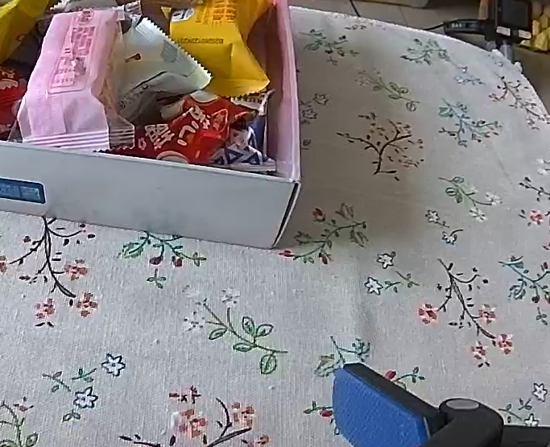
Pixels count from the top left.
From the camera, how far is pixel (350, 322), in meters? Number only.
0.270
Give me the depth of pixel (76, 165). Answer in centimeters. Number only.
24.1
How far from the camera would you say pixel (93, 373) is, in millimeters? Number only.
225
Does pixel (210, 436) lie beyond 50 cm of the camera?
No.
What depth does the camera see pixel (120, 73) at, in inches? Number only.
10.8
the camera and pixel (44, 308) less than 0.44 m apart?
Yes.
